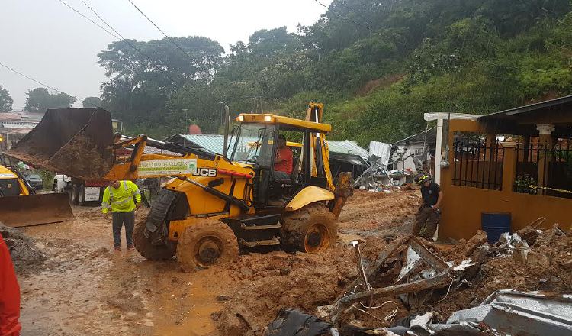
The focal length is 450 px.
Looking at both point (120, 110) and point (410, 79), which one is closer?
point (410, 79)

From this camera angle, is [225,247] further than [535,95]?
No

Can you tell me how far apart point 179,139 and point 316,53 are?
86.5 feet

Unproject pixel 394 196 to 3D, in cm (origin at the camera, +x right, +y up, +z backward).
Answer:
(437, -115, -1819)

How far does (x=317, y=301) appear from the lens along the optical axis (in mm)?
5215

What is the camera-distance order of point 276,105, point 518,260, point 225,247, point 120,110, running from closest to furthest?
1. point 518,260
2. point 225,247
3. point 276,105
4. point 120,110

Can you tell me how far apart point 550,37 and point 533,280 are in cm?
2859

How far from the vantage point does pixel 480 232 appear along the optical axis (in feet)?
18.6

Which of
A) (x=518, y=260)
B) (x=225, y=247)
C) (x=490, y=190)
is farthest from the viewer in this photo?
(x=490, y=190)

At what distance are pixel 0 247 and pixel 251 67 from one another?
4676cm

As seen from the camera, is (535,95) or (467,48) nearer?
(535,95)

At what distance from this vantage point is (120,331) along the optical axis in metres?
5.05

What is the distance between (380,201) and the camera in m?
17.1

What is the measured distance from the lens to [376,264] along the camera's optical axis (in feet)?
17.2

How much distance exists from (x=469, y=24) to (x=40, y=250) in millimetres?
31322

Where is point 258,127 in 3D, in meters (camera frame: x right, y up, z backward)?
(-0.49, 0.70, -7.88)

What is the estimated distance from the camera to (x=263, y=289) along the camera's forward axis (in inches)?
222

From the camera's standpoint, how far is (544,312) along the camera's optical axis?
3.37 meters

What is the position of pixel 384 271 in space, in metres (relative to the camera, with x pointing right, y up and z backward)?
(1.19, -1.25, -5.47)

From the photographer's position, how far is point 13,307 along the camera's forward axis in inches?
102

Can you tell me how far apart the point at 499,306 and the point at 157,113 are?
1849 inches

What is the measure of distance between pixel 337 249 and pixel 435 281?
3940 millimetres

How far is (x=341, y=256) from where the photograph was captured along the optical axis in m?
7.54
